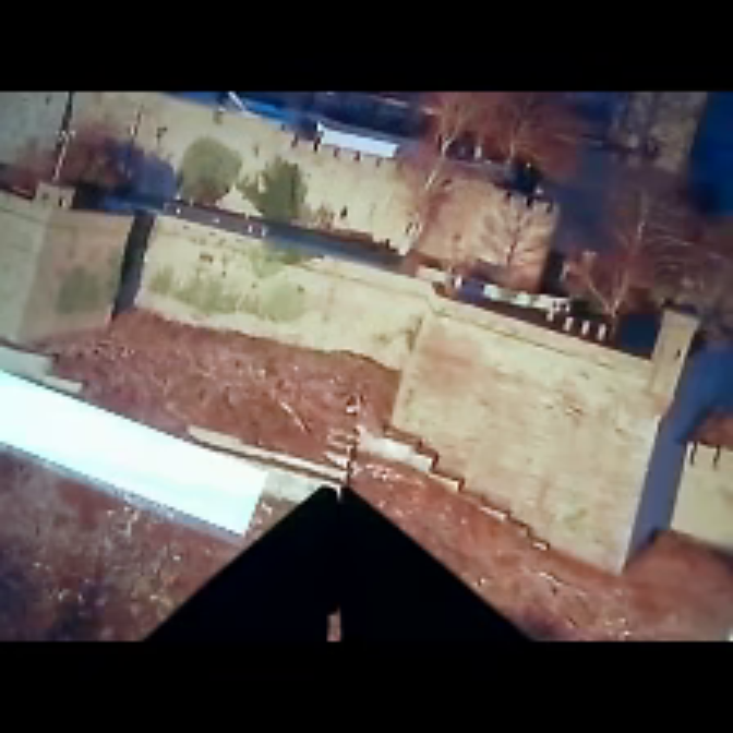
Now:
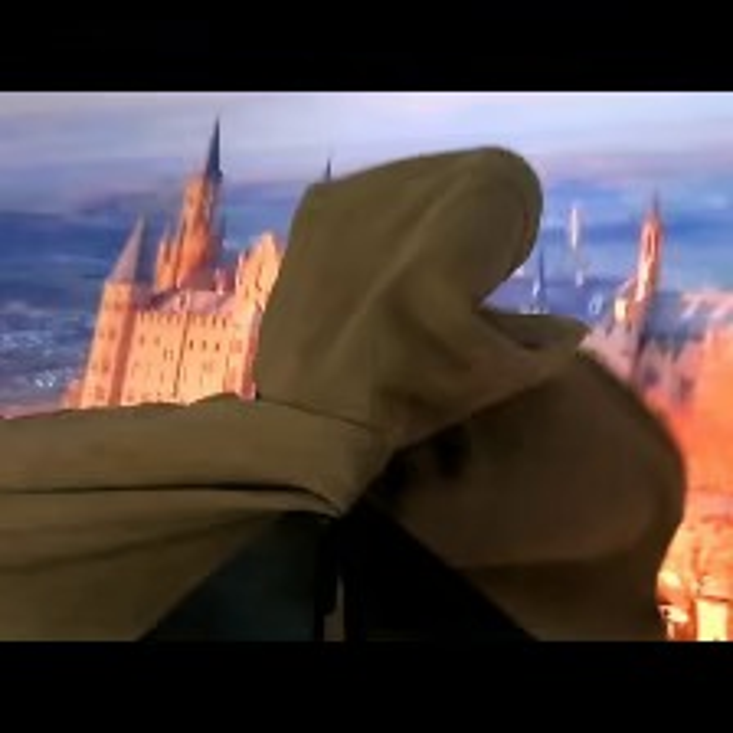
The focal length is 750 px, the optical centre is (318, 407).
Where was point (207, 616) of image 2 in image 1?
on the gripper
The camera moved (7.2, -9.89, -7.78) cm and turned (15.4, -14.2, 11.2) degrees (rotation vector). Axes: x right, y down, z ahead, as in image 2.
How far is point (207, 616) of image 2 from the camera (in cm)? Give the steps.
Match in image 1: it moves with the camera, so can't triangulate
Depth ≈ 10.5 cm
